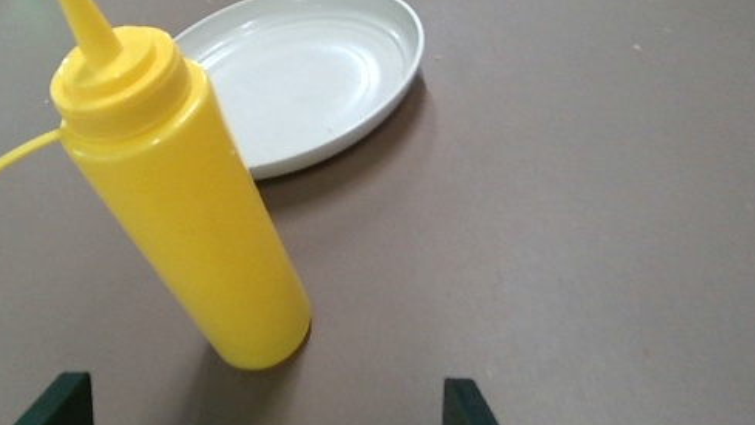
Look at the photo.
(1) What advance is still needed to bring the fingertips level with the bottle near 145,135? Reply in plain English.
Solution: 0.8 cm in the pointing direction.
(2) Checking alignment with the bottle near 145,135: does the arm go left or right? Reply in plain English.
Solution: Easy: left.
(3) Up-down offset from the TCP line to the bottle near 145,135, per the wrist camera? Reply in plain English.
Solution: A correction of 6.9 cm up.
